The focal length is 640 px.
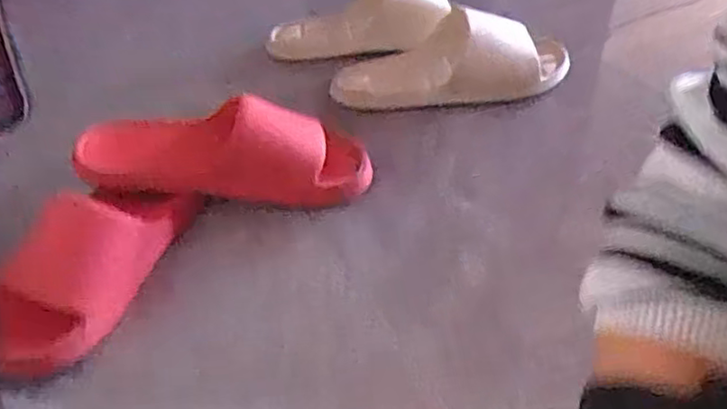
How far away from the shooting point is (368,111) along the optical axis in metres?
0.723

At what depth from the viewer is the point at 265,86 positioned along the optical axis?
0.808m

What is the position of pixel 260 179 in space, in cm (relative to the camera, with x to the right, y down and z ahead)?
(-9.7, -2.3, 60.4)

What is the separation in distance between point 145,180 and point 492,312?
0.336 m

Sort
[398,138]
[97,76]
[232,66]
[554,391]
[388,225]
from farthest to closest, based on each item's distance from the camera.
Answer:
[97,76], [232,66], [398,138], [388,225], [554,391]

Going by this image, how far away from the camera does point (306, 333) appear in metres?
0.516

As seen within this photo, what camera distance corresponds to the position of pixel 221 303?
533 mm

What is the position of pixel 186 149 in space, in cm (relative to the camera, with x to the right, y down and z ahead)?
(-16.7, -5.1, 60.7)

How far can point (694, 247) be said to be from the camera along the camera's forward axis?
0.252 metres

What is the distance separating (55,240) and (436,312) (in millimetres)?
308

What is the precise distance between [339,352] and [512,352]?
13.2cm

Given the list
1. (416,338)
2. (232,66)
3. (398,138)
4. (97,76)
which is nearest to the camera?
(416,338)

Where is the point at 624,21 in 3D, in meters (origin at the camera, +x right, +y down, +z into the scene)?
(0.339, -0.238, 0.835)

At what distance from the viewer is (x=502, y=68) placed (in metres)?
0.742

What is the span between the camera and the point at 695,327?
247 millimetres

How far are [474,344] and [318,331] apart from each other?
12.4 centimetres

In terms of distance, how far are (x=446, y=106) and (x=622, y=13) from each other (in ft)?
0.960

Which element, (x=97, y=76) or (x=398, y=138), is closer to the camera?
(x=398, y=138)

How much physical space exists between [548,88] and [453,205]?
0.740 ft

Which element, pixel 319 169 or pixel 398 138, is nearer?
pixel 319 169

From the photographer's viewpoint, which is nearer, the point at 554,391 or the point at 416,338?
the point at 554,391

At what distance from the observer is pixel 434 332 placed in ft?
1.653

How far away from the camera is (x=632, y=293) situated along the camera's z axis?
0.259 m
